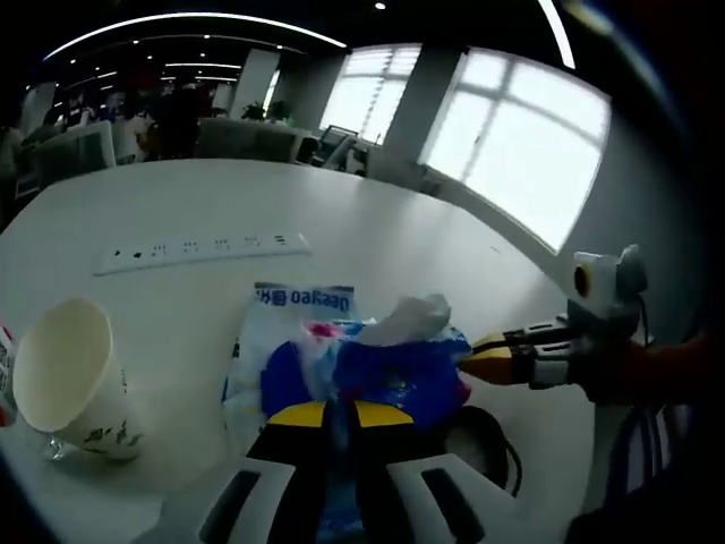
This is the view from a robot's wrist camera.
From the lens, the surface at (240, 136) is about 75.7 cm away.
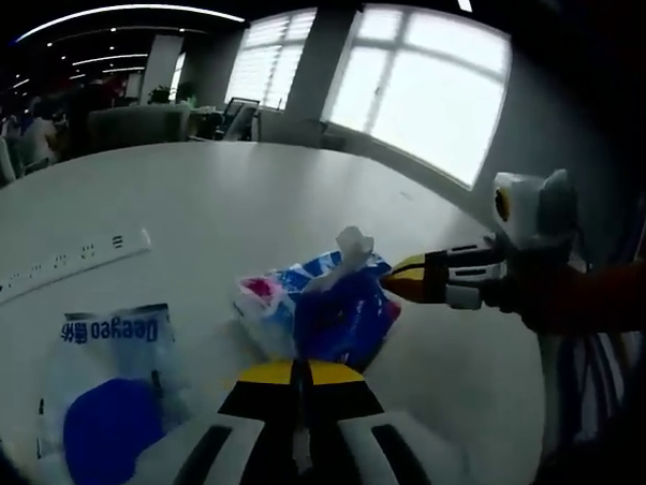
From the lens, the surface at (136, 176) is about 31.2 cm away.
